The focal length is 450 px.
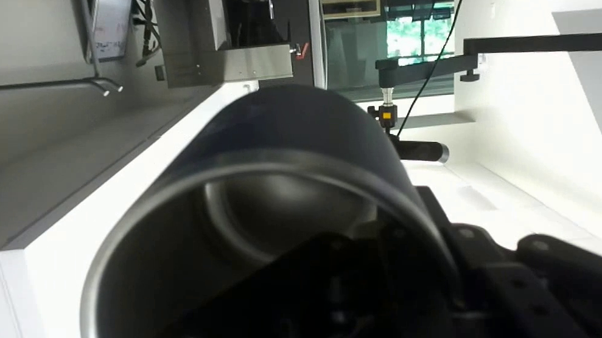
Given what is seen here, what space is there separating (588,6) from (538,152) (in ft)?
3.62

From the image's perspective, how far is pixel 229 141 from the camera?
118mm

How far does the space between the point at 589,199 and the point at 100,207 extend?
3227 millimetres

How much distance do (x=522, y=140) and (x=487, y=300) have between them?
12.960 ft

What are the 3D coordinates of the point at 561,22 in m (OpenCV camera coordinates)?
(1.794, -1.009, 2.950)

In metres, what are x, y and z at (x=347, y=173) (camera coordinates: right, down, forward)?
(0.011, 0.001, 0.107)

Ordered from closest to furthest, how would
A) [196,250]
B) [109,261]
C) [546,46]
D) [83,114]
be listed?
[109,261] < [196,250] < [546,46] < [83,114]

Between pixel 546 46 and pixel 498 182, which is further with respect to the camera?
pixel 498 182

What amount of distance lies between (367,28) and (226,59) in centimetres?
431.8

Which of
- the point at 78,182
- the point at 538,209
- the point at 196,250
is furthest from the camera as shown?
the point at 538,209

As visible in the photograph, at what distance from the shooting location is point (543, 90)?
3.24 meters

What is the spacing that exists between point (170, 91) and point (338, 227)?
1593 millimetres

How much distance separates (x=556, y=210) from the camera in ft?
10.67

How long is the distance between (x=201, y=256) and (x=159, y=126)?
0.71m

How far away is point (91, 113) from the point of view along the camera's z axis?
4.073 feet

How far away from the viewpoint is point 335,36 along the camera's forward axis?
5623mm

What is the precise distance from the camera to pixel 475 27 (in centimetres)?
415.9

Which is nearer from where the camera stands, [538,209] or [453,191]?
[538,209]

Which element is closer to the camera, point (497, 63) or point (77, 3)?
point (77, 3)

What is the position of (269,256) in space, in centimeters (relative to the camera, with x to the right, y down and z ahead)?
(-1.4, 3.9, 20.3)

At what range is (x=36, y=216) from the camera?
408 mm

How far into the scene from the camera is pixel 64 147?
0.96 meters

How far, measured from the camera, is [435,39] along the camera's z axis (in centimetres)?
521.4
